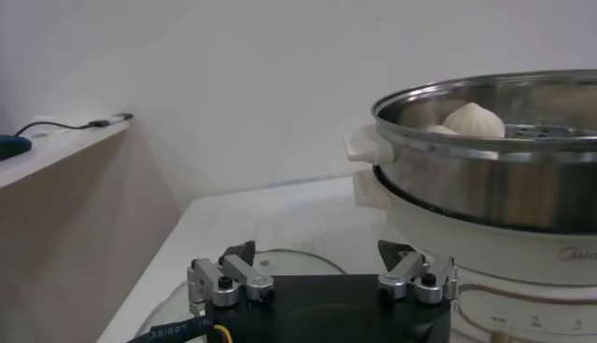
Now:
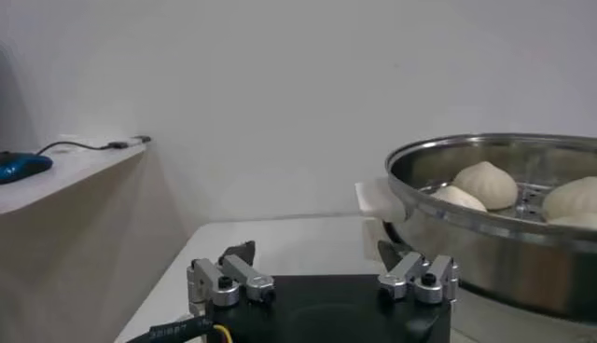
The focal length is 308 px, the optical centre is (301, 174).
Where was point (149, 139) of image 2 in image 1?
[132, 116]
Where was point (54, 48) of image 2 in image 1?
[15, 23]
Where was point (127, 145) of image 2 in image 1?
[109, 123]
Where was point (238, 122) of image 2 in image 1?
[221, 91]
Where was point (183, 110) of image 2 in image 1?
[162, 82]
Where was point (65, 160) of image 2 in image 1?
[45, 142]
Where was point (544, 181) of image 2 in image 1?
[529, 120]
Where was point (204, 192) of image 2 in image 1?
[193, 166]
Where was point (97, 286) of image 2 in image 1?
[95, 270]
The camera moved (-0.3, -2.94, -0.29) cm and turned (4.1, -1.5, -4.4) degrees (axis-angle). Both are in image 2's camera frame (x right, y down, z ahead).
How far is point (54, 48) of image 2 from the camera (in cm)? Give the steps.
Match in image 1: (15, 23)
Lens distortion: small
With the camera's turn undone = (15, 23) rotated by (-4.1, 1.5, 4.4) degrees = (50, 33)
Shift in y = 33 - 48 = -15 px
Pixels from centre = 33 - 174 = -141 px
Depth = (focal length × move down - pixels from centre × move ahead) / shift = (308 × (-2.94) - (-141) × (-0.29)) / (-15) = (-905.52 - 40.89) / (-15) = -946.41 / (-15) = 63.1 cm
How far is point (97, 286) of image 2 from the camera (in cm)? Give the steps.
Match in image 1: (95, 270)
Lens distortion: small
With the camera's turn undone = (95, 270) rotated by (-4.1, 1.5, 4.4) degrees = (94, 277)
Shift in y = 277 - 286 = -9 px, too small to triangulate
Depth by eye ≈ 81.2 cm
